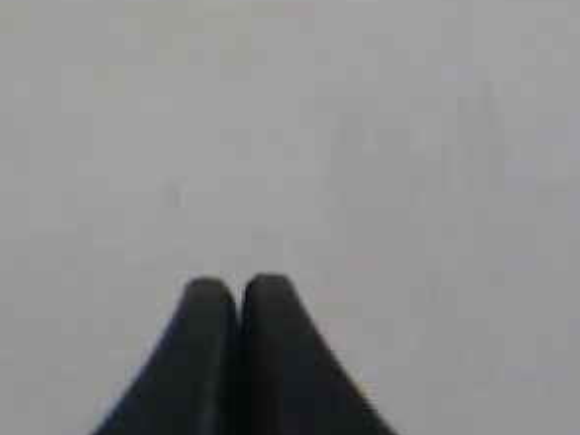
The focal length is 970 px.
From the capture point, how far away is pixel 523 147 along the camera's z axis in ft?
1.112

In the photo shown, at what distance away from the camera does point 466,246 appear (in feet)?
1.103

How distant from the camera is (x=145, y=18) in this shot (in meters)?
0.309

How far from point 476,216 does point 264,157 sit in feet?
0.248

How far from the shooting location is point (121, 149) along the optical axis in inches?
12.22

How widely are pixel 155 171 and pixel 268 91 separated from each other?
0.148 ft

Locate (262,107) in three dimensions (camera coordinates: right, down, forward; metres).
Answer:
(-0.009, -0.036, 0.319)

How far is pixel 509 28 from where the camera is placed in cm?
33.5

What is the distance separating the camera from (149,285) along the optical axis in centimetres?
31.5

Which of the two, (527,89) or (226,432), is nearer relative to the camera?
(226,432)

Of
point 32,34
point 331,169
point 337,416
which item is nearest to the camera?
point 337,416

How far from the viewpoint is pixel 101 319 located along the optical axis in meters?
0.312

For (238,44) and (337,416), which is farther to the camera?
(238,44)

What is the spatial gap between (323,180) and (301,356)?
22.9 cm

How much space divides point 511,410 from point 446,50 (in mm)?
122

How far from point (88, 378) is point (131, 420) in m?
0.234

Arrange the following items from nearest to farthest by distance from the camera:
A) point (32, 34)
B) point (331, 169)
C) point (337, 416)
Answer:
point (337, 416) < point (32, 34) < point (331, 169)

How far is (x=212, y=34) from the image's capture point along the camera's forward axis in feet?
1.029

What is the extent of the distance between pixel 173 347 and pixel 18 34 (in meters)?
0.226

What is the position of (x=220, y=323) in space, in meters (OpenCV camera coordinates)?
(-0.007, 0.011, 0.104)

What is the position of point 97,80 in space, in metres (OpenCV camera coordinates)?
(-0.061, -0.044, 0.307)

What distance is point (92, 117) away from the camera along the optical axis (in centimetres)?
30.8

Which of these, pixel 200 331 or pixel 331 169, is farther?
pixel 331 169
